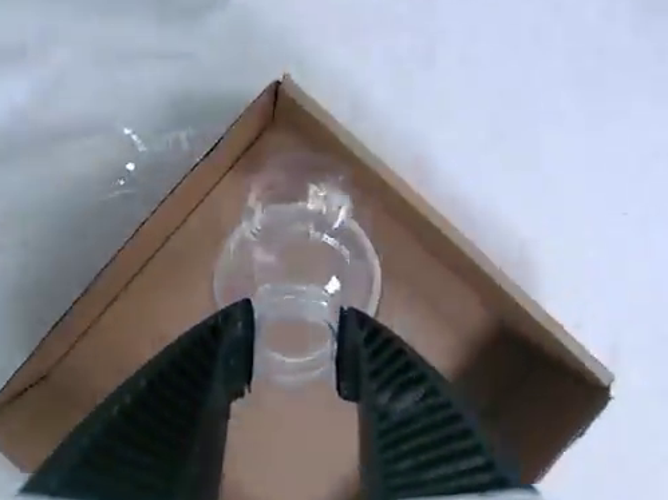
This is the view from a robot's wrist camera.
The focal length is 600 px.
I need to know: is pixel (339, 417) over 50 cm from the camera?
No.

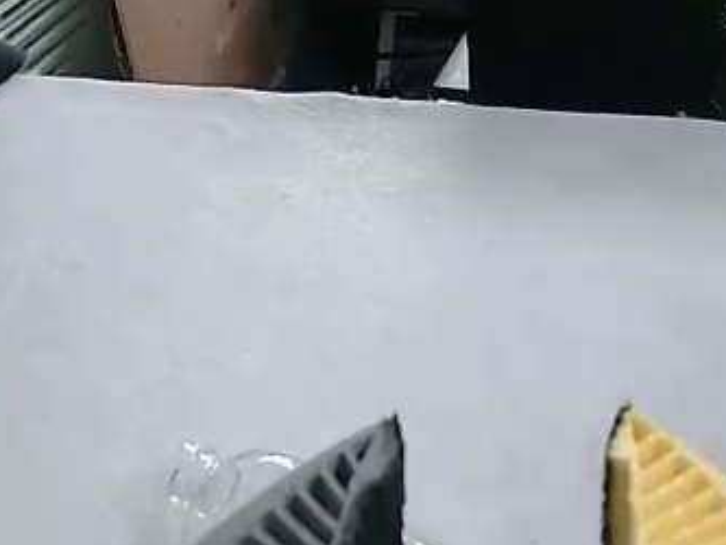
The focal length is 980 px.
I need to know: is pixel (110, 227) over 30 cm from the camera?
Yes.

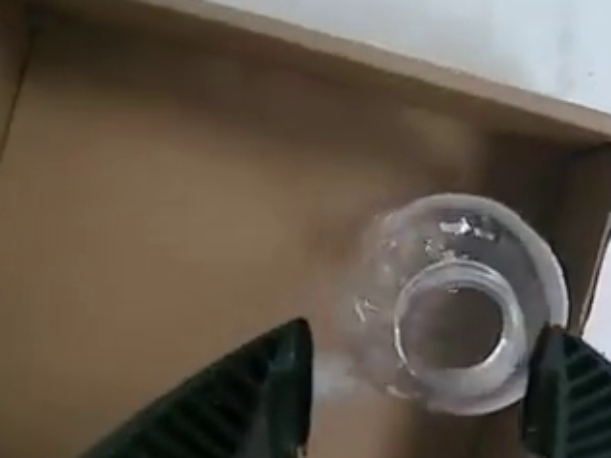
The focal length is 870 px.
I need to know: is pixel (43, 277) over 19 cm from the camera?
Yes.

